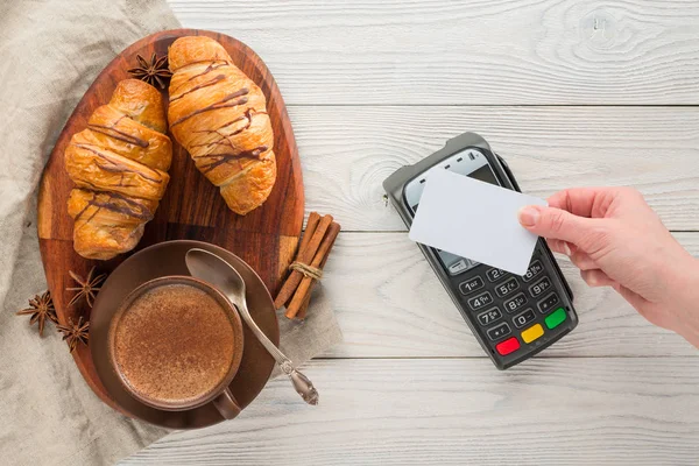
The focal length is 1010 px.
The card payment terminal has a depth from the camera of 77 centimetres.
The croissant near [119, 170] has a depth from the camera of 71 centimetres.
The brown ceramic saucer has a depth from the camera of 74 centimetres.
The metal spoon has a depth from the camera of 74 centimetres.
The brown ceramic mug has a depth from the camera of 71 centimetres.
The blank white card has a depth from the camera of 73 centimetres.
